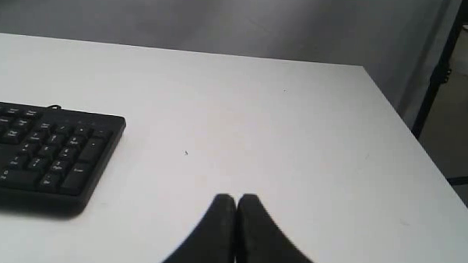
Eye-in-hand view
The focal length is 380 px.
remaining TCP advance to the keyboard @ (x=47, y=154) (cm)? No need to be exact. 23cm.
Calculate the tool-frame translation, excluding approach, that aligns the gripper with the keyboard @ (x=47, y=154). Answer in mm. Left: 169mm, down: 69mm.
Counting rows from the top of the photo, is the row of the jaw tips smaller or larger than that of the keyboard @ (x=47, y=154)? Larger.
